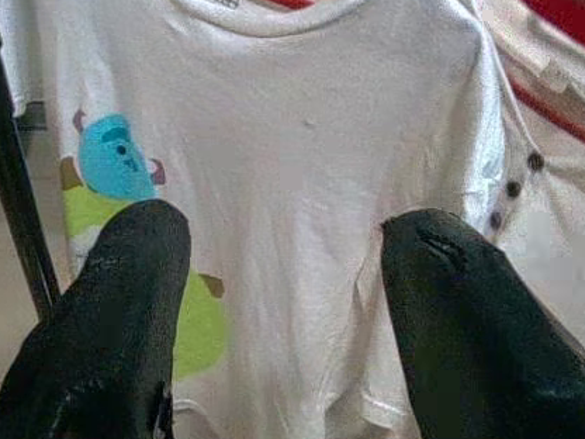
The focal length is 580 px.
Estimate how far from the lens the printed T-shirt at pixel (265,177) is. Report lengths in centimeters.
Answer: 34.5
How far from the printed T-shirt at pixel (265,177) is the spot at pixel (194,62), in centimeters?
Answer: 8.0
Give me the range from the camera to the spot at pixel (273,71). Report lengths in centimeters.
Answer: 29.5
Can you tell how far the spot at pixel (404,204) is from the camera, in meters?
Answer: 0.295
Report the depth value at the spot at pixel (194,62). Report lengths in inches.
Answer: 12.7
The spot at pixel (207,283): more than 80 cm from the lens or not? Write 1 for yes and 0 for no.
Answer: 0
